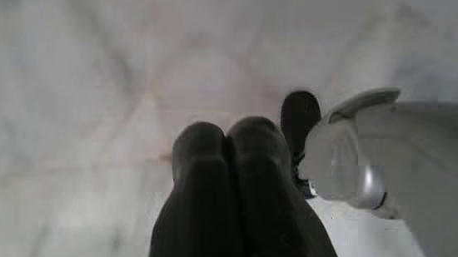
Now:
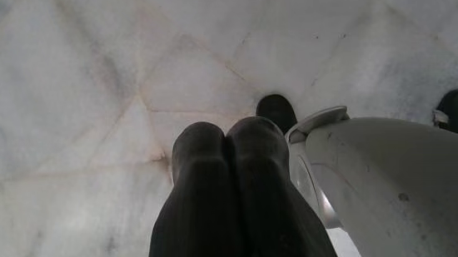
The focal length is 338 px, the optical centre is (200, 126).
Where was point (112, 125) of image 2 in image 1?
[122, 121]
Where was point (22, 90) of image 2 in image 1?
[30, 83]
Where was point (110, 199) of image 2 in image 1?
[117, 196]
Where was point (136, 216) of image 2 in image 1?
[144, 214]
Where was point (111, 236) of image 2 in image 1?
[117, 233]
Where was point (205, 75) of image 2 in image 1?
[217, 72]
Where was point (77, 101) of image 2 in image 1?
[85, 96]
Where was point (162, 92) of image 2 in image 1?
[173, 89]
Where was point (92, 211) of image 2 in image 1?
[99, 208]
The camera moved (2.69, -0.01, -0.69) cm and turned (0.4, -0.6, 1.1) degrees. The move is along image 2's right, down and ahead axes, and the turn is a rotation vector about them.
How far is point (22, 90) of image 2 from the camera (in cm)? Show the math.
Same point in image 1: (30, 83)
Lens distortion: small
With the camera's turn undone = (30, 83) rotated by (-0.4, 0.6, -1.1) degrees = (34, 89)
Parallax in x = 34 - 22 = 12 px
Pixels from centre = 34 - 200 = -166 px
Depth = (focal length * move right - pixels from centre * move ahead) / parallax = (338 * 2.69 - (-166) * (-0.69)) / 12 = (909.22 - 114.54) / 12 = 794.68 / 12 = 66.2 cm
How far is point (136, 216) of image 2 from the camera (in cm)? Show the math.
Same point in image 1: (144, 214)
Lens distortion: small
With the camera's turn undone = (144, 214) rotated by (-0.4, 0.6, -1.1) degrees = (149, 217)
Parallax in x = 149 - 136 = 13 px
Pixels from centre = 149 - 200 = -51 px
Depth = (focal length * move right - pixels from centre * move ahead) / parallax = (338 * 2.69 - (-51) * (-0.69)) / 13 = (909.22 - 35.19) / 13 = 874.03 / 13 = 67.2 cm
